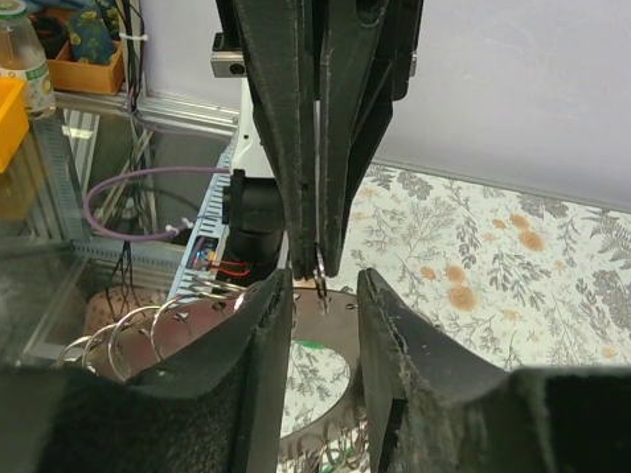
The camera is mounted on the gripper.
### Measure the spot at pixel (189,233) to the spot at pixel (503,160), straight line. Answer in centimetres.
55.2 cm.

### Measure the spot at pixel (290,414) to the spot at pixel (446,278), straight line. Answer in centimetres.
28.8 cm.

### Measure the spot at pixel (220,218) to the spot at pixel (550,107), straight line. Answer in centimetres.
55.0 cm.

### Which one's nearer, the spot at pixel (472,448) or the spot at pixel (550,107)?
The spot at pixel (472,448).

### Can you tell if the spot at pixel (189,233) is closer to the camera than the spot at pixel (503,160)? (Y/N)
Y.

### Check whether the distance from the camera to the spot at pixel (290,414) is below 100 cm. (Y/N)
Y.

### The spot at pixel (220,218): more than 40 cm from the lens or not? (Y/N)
Y.

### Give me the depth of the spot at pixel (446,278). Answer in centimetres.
70.4 cm.

